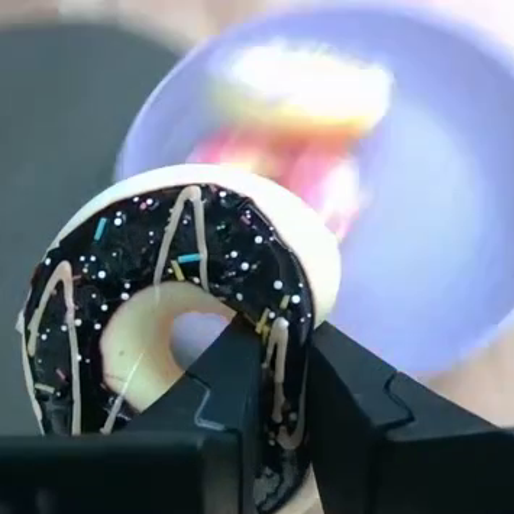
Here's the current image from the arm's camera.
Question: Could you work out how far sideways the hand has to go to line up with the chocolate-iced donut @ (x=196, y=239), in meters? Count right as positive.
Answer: -0.020

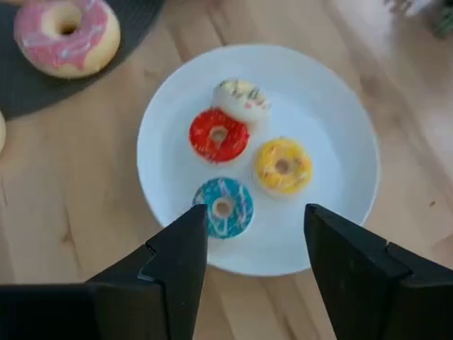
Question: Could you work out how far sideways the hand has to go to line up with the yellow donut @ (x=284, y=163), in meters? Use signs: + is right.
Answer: 0.030

